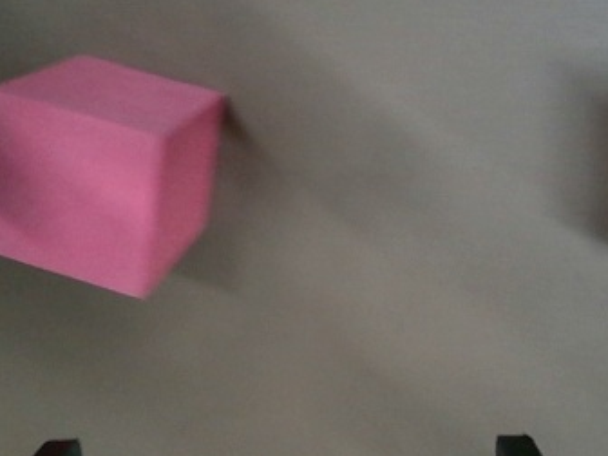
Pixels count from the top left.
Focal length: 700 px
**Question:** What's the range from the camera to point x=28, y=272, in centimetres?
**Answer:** 32.4 centimetres

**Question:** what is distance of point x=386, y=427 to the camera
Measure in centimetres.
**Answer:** 31.5 centimetres

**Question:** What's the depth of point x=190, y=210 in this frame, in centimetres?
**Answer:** 26.6 centimetres

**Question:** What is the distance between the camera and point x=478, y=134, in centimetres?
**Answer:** 25.2 centimetres

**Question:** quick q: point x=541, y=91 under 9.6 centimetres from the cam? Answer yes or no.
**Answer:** no

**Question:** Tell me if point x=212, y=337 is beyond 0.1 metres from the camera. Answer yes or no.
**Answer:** yes

